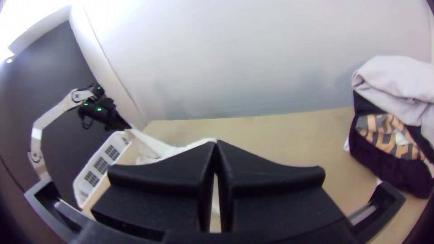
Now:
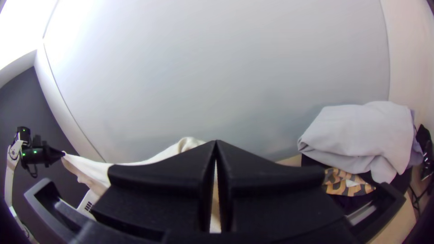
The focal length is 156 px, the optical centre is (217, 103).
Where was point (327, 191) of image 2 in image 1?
[378, 144]
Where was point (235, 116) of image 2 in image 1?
[284, 54]
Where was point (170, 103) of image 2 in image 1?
[216, 33]
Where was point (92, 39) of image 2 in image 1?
out of view
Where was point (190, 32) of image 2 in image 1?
out of view
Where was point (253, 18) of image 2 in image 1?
out of view
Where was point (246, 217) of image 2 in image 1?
on the gripper
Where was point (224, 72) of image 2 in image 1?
[277, 5]
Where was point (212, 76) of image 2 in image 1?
[264, 8]
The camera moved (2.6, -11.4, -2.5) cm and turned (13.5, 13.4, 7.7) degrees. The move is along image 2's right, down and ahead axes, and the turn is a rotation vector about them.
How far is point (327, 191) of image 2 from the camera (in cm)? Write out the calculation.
Match in image 1: (378, 144)
Lens distortion: too large to triangulate
Depth ≈ 23.7 cm
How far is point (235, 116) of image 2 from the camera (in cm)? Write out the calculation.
Match in image 1: (284, 54)
Lens distortion: too large to triangulate
Depth ≈ 56.0 cm
